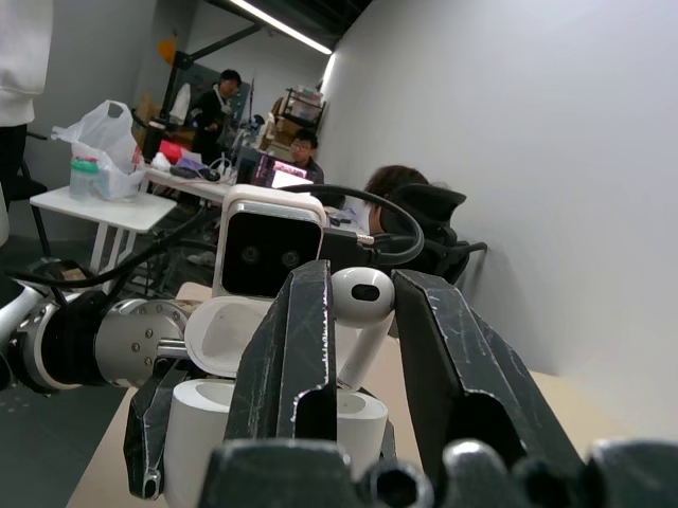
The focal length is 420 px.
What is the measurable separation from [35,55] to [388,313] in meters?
1.561

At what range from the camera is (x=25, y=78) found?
1218 mm

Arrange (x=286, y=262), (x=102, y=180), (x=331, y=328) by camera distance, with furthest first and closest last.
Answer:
(x=102, y=180) → (x=286, y=262) → (x=331, y=328)

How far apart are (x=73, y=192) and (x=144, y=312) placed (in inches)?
55.43

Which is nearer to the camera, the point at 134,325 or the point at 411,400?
the point at 411,400

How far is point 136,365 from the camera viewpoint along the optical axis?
256 millimetres

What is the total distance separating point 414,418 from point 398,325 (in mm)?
22

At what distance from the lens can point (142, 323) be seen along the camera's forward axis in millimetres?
258

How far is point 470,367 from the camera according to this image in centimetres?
6.3

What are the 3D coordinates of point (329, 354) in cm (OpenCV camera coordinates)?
(-0.1, 1.5, 6.4)

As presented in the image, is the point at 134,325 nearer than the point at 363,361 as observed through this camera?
No

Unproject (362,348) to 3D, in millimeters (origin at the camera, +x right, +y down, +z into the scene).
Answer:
(10, 32, 142)

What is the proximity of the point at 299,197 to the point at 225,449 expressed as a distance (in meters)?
0.139

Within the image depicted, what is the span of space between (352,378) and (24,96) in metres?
1.560

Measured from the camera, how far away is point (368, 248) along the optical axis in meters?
0.199

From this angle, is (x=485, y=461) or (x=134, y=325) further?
(x=134, y=325)

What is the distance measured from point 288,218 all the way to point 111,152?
59.57 inches

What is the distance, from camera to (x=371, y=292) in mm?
98

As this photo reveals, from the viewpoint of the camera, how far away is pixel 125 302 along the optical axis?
0.907 ft

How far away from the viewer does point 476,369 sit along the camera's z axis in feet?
0.205

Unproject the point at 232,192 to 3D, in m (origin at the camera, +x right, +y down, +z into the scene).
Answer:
(-0.042, -0.026, 0.175)

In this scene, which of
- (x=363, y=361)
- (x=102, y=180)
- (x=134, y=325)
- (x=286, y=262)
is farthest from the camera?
(x=102, y=180)

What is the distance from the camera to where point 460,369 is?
6.2cm
